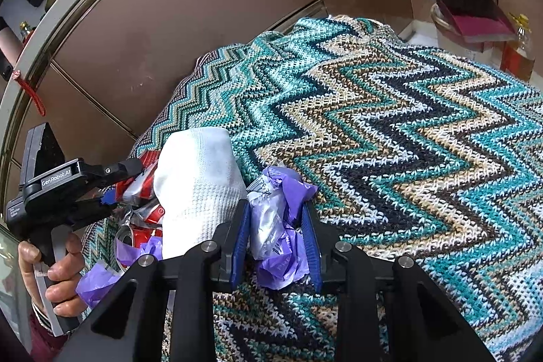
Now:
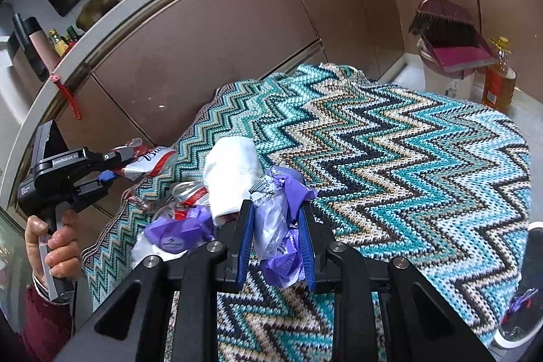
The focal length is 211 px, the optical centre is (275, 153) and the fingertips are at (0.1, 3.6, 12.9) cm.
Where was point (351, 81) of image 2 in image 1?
[378, 37]
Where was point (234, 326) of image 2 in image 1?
out of view
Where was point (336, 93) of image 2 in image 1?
[359, 53]
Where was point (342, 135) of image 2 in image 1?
[373, 120]
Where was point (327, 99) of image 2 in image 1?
[345, 61]
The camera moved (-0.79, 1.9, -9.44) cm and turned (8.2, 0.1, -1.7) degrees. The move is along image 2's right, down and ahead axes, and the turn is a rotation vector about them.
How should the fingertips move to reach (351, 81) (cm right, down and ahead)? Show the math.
In image 1: (378, 37)
Lens distortion: too large to triangulate
Depth ≈ 26.1 cm
Right of the camera ≈ 10.2 cm
Down from the camera ≈ -9.7 cm
From the fingertips = (right, down, depth) - fingertips = (10.2, -9.7, 26.1) - (0.1, 3.6, 12.9) = (10.1, -13.3, 13.2) cm
Between the fingers? no
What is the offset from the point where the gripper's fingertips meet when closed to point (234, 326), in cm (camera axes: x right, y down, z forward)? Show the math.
In image 1: out of view, so can't triangulate
Depth ≈ 13.8 cm
Right of the camera ≈ -3.7 cm
Down from the camera ≈ 15.4 cm
From the fingertips = (right, down, depth) - fingertips = (-3.7, 15.4, 13.8) - (0.1, 3.6, 12.9) = (-3.8, 11.8, 0.9) cm
Between the fingers? no
